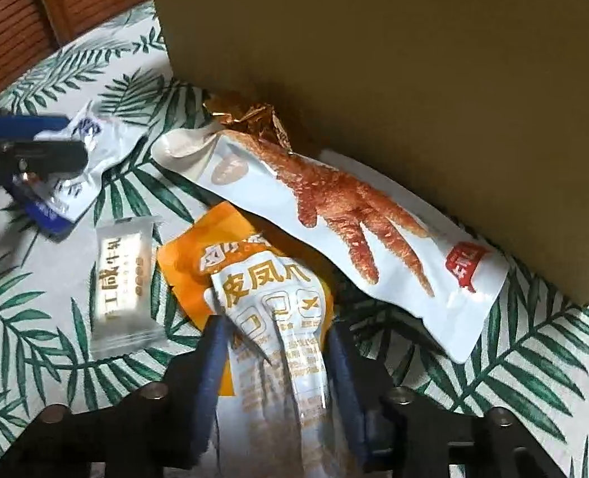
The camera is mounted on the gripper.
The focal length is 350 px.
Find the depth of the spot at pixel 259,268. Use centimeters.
12.3 centimeters.
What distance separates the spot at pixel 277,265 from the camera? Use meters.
0.124 meters.
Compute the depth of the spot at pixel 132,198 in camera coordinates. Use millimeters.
166 millimeters.
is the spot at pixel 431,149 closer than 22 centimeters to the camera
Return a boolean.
True
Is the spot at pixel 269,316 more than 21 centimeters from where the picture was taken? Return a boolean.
False
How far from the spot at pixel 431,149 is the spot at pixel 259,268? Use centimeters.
8.8 centimeters.
